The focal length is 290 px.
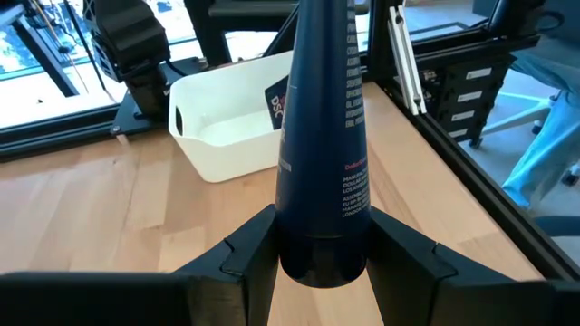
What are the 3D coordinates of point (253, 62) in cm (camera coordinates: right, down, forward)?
(-5.3, -14.1, 39.8)

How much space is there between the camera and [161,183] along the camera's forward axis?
370mm

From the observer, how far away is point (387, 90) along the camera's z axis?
0.462 metres

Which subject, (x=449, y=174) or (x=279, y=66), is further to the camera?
(x=279, y=66)

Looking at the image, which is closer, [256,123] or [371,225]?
[371,225]

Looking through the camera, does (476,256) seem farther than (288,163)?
Yes

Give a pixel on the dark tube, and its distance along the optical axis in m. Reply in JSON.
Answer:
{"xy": [319, 136], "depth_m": 0.076}

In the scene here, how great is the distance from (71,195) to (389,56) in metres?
0.487

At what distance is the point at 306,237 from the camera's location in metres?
0.084

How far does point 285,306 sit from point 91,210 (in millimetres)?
266

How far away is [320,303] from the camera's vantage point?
0.246 metres

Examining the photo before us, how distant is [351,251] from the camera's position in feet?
0.282

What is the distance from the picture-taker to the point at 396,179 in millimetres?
332

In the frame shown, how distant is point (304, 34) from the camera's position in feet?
0.238

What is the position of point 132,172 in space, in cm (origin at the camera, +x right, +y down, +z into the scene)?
(-21.4, 0.9, 39.1)

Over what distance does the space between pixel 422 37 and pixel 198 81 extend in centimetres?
39.9

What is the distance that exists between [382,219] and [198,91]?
1.209ft

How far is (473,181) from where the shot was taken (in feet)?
1.031
